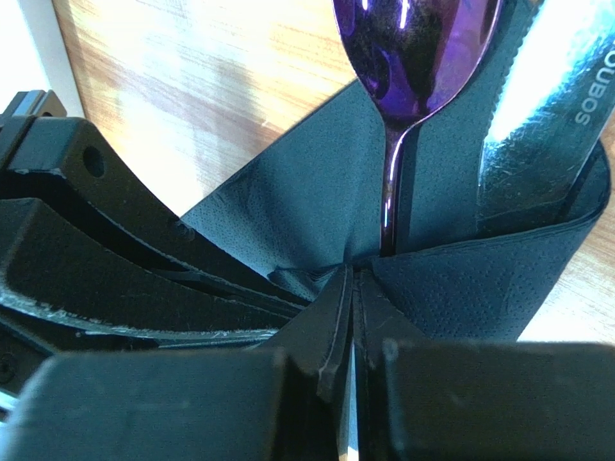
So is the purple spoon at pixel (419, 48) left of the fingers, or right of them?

right

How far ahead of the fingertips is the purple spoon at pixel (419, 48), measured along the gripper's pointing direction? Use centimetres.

approximately 0.6 cm

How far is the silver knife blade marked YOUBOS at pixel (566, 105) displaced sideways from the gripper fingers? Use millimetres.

right: 44 mm

